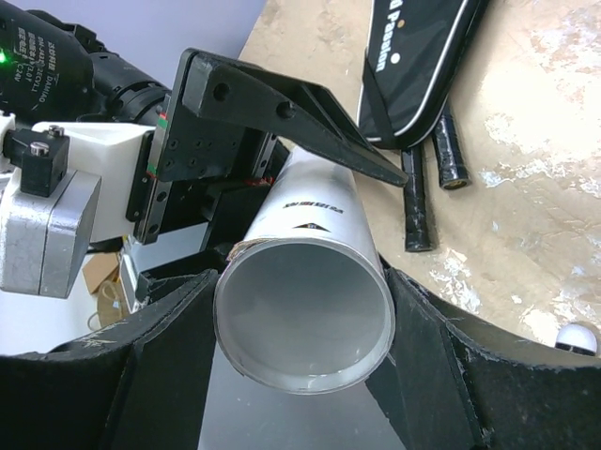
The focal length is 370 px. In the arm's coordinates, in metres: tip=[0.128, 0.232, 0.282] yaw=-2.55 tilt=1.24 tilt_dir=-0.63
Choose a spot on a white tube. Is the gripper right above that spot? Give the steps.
White tube: at (305, 309)
Spot straight below the gripper: (304, 275)
Gap right in the picture ≈ 0.001 m
Gap up in the picture ≈ -0.014 m
Picture right, in the arm's axes = (cos(yaw), sin(yaw)) = (cos(-2.55), sin(-2.55)) = (-0.830, -0.558)
Picture up, in the arm's axes = (-sin(yaw), cos(yaw)) = (0.558, -0.830)
Move = gap right × picture right + gap up × picture up = 0.001 × (-0.830, -0.558) + (-0.014) × (0.558, -0.830) = (-0.009, 0.011) m
Target = tip + move = (0.128, 0.232) + (-0.009, 0.011) = (0.119, 0.243) m
Length of the move = √((-0.009)² + 0.011²) = 0.014 m
Lined up (within 0.02 m)? 0.014 < 0.02, so yes
